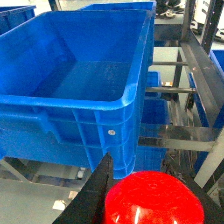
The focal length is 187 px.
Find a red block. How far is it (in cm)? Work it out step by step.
Pixel: (152, 198)
Edge pixels: (106, 197), (197, 197)
Span in the image = 197 - 106 = 91 px
Real span ≈ 3.3 cm
Distance from the camera = focal length * real span / span in the image = 187 * 3.3 / 91 = 6.8 cm
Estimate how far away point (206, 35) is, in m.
0.887
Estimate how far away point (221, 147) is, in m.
0.391
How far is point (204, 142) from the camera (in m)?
0.383
